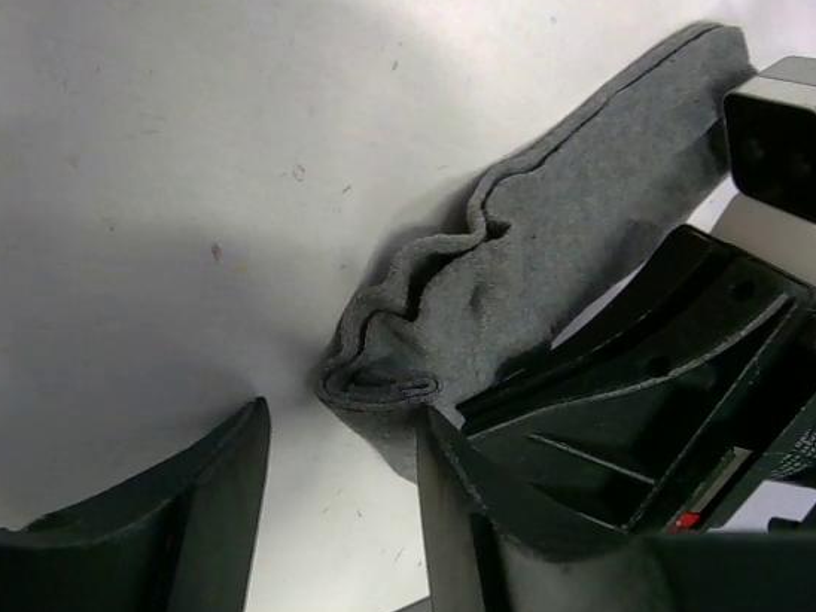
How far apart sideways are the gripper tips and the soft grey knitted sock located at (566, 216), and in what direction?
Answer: Roughly 7.2cm right for the soft grey knitted sock.
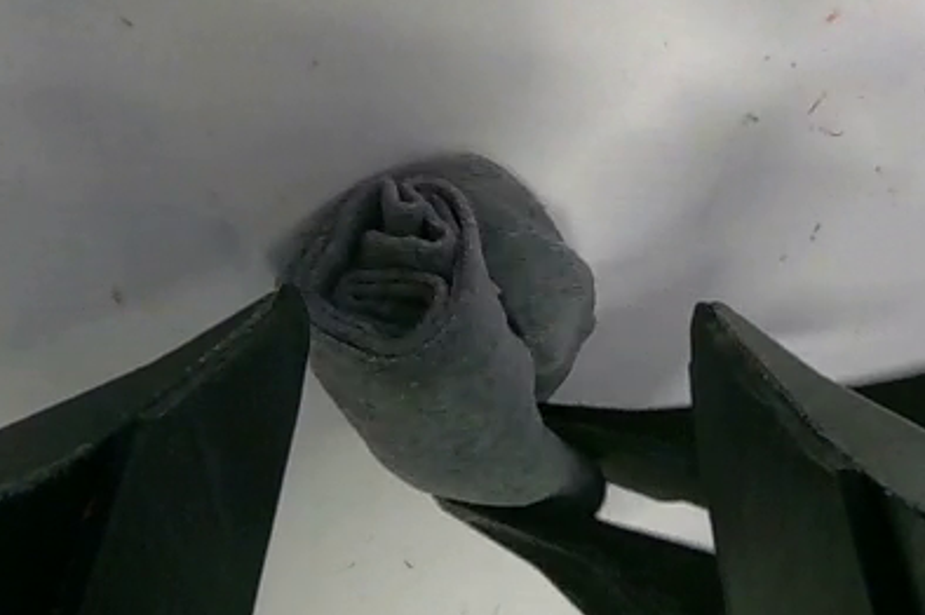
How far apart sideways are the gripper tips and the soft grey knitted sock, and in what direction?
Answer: Roughly 1.2cm left for the soft grey knitted sock.
